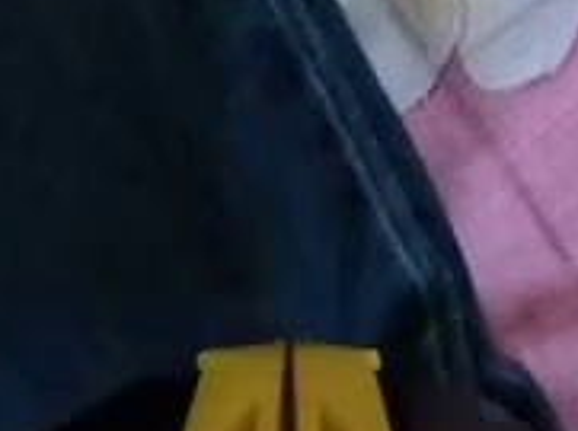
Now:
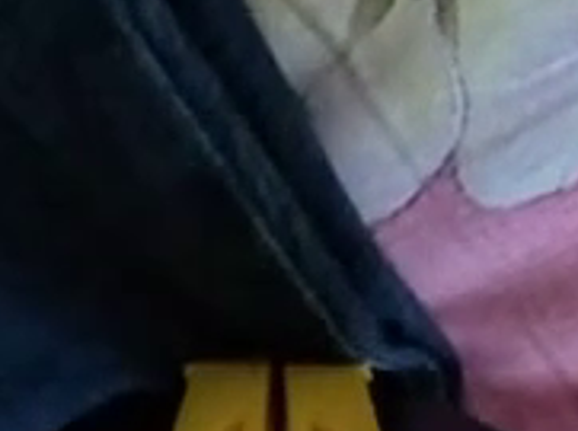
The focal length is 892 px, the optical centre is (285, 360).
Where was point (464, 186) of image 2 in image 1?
[469, 73]
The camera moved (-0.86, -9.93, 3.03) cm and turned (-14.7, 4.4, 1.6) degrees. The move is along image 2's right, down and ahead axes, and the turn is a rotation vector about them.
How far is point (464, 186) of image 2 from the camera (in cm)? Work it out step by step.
Match in image 1: (469, 73)
Lens distortion: too large to triangulate
Depth ≈ 17.2 cm
